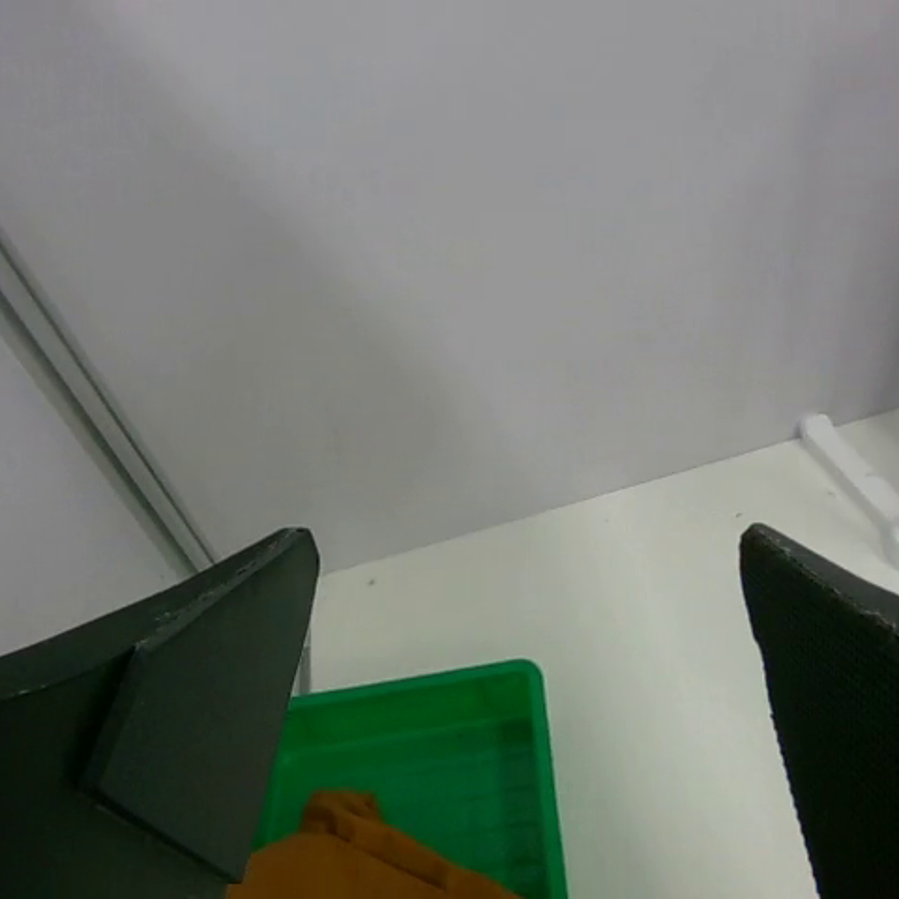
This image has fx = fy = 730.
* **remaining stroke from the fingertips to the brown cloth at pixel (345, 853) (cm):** 2.6
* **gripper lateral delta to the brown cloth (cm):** left by 11.7
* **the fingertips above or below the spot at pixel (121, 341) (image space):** below
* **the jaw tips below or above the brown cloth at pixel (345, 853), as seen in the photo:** above
